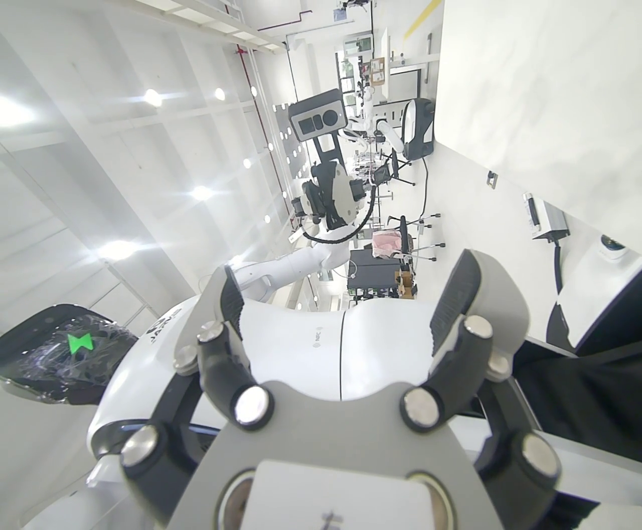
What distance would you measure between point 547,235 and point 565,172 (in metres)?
1.079

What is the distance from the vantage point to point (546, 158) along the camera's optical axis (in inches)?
9.52

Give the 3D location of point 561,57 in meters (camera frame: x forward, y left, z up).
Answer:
(0.216, -0.215, 0.185)

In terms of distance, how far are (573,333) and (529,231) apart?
901 millimetres

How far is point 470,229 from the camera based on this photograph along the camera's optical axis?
77.52 inches

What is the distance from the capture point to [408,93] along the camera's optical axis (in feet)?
10.580

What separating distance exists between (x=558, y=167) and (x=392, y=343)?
292 millimetres

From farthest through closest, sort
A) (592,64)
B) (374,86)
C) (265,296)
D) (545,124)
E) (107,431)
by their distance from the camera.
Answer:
1. (374,86)
2. (265,296)
3. (107,431)
4. (545,124)
5. (592,64)

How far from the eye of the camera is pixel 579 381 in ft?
1.360

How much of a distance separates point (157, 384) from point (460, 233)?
2.389 meters

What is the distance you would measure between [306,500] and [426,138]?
339.6 centimetres

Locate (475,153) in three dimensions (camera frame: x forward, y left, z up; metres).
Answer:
(0.392, -0.238, 0.165)

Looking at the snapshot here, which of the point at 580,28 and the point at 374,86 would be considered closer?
the point at 580,28

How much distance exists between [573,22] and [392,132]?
2.964 m

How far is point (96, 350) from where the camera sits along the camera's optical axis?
458mm

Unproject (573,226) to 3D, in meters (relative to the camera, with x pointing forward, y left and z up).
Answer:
(0.936, -0.973, 0.089)

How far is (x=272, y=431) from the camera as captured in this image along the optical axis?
55mm

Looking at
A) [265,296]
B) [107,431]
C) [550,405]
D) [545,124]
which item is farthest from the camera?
[265,296]

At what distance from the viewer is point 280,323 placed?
42.3 cm

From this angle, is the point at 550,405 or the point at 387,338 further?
the point at 550,405

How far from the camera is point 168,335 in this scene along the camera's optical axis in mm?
384

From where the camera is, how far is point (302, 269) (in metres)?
0.664
